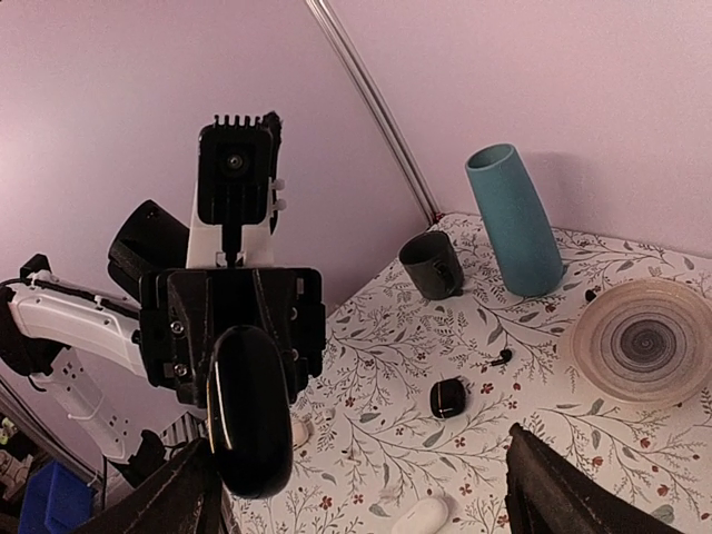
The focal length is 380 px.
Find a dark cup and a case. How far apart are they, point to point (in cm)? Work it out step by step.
Dark cup: at (432, 264), depth ≈ 58.1 cm
Case: at (247, 409), depth ≈ 9.6 cm
Difference across the image ≈ 15.1 cm
Depth difference = 58.1 - 9.6 = 48.5 cm
Distance = √(difference across the image² + depth difference²) = √(15.1² + 48.5²) = 50.8 cm
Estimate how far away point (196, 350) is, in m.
0.15
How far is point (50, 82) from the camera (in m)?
0.47
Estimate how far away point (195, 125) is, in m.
0.63
